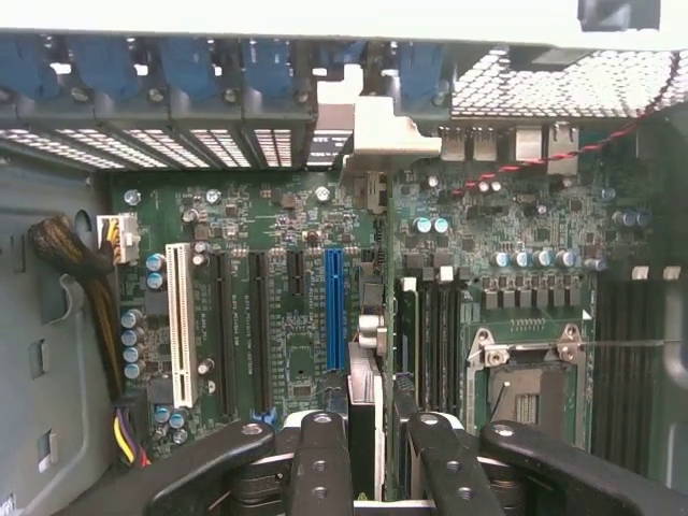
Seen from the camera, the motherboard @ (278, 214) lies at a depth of 232 millimeters.
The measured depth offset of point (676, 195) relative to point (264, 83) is 139 millimeters.
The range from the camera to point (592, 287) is 255 millimeters.
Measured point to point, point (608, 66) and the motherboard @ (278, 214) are 159 millimeters apart.
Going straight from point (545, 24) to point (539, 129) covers 143 millimeters.
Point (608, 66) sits 143 millimeters from the camera.
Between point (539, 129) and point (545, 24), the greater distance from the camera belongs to point (539, 129).
